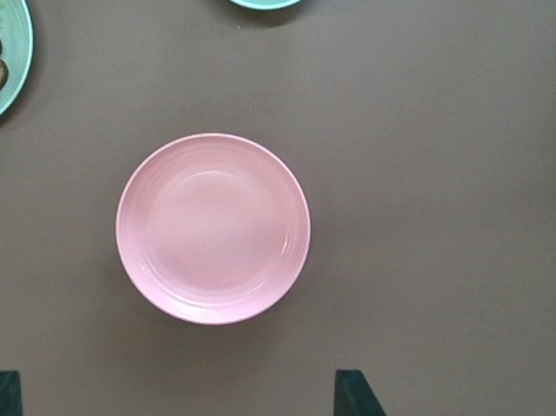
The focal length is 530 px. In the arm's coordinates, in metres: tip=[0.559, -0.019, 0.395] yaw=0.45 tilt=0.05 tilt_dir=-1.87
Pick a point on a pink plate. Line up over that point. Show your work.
Pink plate: at (213, 213)
Going straight down, the gripper lands at: (215, 194)
Error right in the picture ≈ -0.003 m
Error up in the picture ≈ -0.021 m
Picture right, in the arm's axes = (cos(yaw), sin(yaw)) = (cos(0.45), sin(0.45)) = (0.900, 0.435)
Picture up, in the arm's axes = (-sin(yaw), cos(yaw)) = (-0.435, 0.900)
Move = error right × picture right + error up × picture up = -0.003 × (0.900, 0.435) + (-0.021) × (-0.435, 0.900) = (0.006, -0.020) m
New position = tip + move = (0.559, -0.019) + (0.006, -0.020) = (0.565, -0.039) m
Length of the move = √(0.006² + (-0.020)²) = 0.021 m
Lined up already (within 0.02 m)? 0.021 ≥ 0.02, so no
